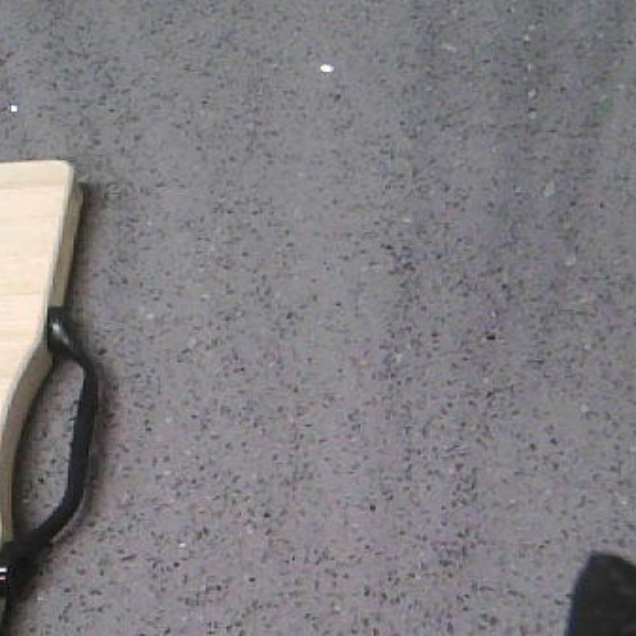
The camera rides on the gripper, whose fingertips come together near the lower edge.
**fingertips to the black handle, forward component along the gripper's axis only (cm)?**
15.6 cm

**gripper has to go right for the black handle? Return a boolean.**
False

